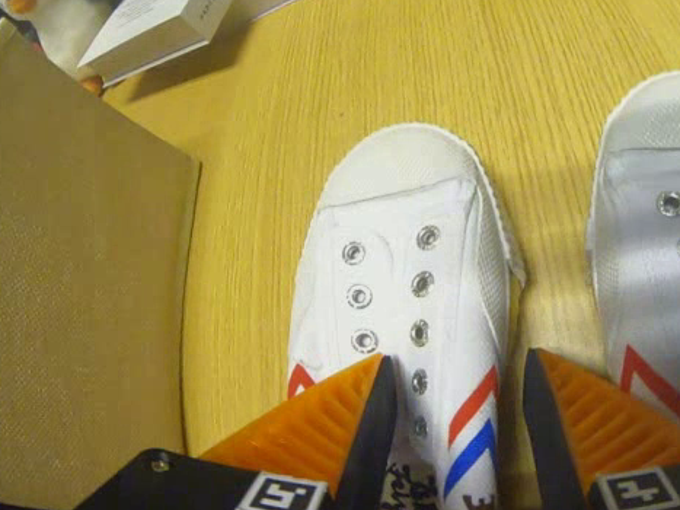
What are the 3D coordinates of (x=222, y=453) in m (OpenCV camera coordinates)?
(-0.029, 0.052, 0.099)

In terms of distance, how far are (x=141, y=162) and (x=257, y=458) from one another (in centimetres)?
22.9

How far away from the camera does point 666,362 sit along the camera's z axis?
0.105m

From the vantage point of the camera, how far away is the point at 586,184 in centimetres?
17.7

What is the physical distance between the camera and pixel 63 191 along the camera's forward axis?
0.711 ft

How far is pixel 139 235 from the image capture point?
10.39 inches

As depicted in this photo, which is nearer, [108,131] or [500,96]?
[500,96]

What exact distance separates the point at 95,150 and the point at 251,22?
0.208 m

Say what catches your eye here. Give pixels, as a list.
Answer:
- beige fabric storage box [35, 287]

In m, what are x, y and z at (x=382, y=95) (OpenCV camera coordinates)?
(0.021, -0.101, 0.251)

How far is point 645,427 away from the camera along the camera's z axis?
89mm

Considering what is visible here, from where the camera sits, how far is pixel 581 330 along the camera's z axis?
0.163 m

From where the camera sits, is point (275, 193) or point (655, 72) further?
point (275, 193)

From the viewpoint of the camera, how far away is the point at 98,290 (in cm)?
23.1

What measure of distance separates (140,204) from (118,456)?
0.163 metres

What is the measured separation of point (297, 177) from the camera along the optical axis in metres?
0.266

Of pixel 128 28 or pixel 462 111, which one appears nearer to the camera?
pixel 462 111

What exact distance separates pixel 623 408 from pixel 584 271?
8.3cm
